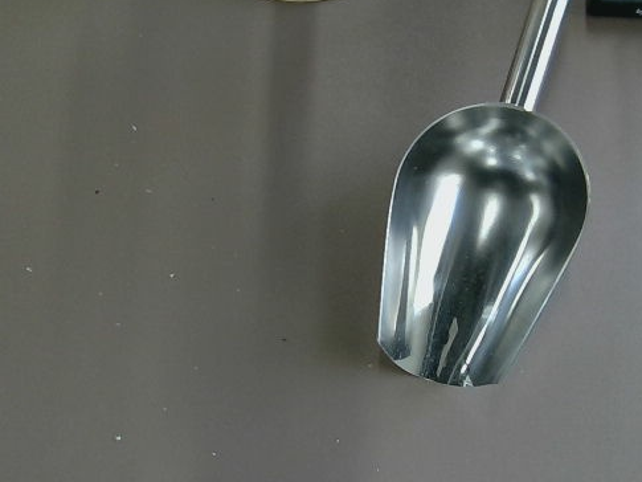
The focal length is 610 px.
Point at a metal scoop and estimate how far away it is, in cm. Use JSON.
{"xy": [490, 200], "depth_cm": 32.1}
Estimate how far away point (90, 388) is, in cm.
34.8
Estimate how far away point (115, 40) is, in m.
0.369
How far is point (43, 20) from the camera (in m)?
0.374
